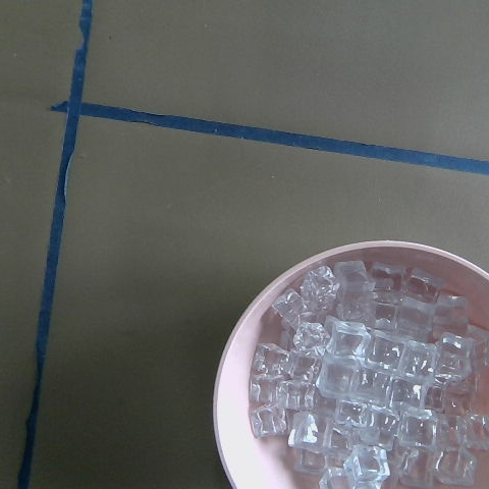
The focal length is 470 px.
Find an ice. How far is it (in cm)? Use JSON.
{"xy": [268, 417], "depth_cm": 32.6}
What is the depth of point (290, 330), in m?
0.326
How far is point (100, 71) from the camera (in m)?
0.371
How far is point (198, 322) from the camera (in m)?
0.377
